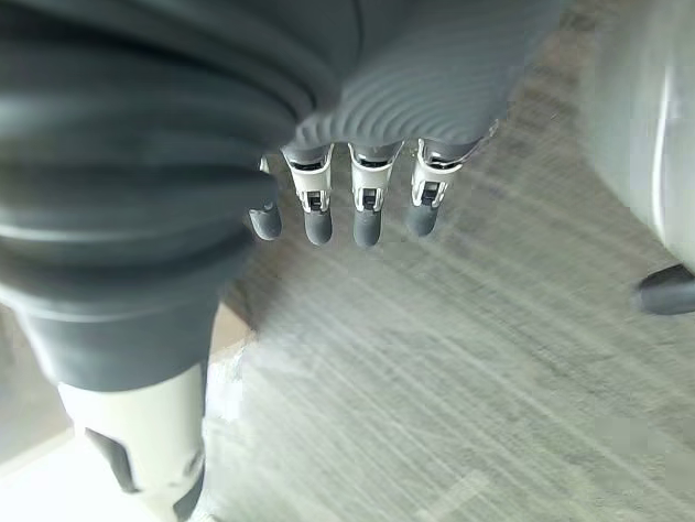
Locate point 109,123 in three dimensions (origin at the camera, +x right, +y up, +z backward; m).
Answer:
(-0.028, 0.016, -0.040)

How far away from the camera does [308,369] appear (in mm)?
1108

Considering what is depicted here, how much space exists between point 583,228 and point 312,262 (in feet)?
1.98

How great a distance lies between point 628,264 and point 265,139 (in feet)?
2.20

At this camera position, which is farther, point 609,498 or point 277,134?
point 609,498

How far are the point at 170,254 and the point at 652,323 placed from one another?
72.5cm

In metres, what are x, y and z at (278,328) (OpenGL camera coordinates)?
(-0.232, -0.228, -1.142)

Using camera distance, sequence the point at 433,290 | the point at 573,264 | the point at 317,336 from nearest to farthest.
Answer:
1. the point at 573,264
2. the point at 433,290
3. the point at 317,336

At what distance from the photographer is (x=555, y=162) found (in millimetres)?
576

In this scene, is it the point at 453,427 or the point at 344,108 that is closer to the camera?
the point at 344,108

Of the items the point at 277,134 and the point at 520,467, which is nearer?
the point at 277,134

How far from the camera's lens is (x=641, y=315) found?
1.866 feet

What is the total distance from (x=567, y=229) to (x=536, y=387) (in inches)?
12.50

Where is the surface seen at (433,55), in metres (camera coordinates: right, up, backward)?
(0.018, 0.043, -0.076)

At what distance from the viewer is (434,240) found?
731 millimetres

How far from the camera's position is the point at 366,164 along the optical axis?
15.9cm

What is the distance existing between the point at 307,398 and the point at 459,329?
63.8 centimetres

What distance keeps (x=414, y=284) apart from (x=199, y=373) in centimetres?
75.0

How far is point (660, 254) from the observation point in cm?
53.5

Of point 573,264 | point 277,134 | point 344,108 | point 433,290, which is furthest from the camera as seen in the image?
point 433,290

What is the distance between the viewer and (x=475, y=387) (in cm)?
77.5

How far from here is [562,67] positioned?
0.54 metres

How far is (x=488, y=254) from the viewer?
678mm
